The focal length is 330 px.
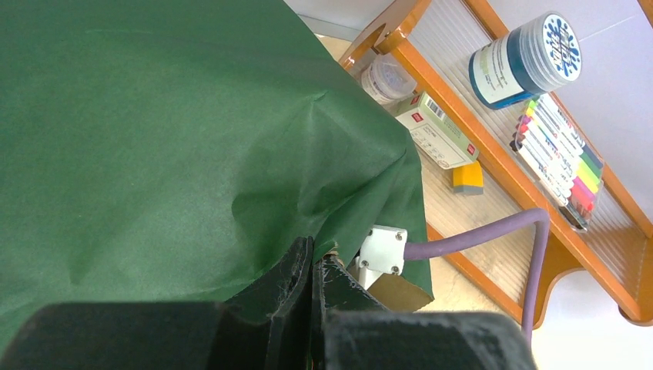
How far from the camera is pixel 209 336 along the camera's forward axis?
0.108ft

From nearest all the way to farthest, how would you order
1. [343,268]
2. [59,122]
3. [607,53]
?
[343,268]
[59,122]
[607,53]

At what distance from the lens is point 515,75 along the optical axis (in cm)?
28.9

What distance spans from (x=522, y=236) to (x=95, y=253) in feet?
2.053

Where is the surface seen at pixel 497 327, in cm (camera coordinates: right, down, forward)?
(1.6, 1.4, 3.2)

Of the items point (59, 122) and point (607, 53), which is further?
point (607, 53)

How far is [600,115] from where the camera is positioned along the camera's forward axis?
1.752 ft

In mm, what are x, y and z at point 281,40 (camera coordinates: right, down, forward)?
(-27, -81, 180)

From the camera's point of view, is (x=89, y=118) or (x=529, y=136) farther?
(x=529, y=136)

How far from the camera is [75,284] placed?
144mm

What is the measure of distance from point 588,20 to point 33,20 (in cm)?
69.8

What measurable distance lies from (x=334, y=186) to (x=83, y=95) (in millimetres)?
118

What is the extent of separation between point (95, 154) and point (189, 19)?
0.266 feet

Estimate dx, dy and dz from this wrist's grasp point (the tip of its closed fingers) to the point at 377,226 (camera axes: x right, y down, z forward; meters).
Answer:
(0.029, -0.006, 0.007)

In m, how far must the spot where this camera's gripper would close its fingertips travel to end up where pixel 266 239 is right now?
0.027

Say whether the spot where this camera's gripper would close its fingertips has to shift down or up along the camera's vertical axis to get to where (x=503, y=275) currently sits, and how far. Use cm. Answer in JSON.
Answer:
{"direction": "down", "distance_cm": 12.1}

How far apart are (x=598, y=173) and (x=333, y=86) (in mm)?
396

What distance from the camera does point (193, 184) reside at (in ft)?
0.496

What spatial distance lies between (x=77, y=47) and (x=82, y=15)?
0.017 metres

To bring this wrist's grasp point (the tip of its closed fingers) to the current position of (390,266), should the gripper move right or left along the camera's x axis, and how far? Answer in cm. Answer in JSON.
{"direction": "right", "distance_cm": 3.4}

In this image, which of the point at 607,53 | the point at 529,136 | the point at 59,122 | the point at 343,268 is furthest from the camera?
the point at 607,53

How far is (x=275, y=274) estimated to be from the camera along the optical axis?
97 mm

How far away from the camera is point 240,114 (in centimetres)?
15.3

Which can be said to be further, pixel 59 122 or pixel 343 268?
pixel 59 122

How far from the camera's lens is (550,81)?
278mm

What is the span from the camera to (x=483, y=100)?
12.89 inches

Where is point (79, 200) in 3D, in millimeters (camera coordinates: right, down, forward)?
(-110, 5, 144)
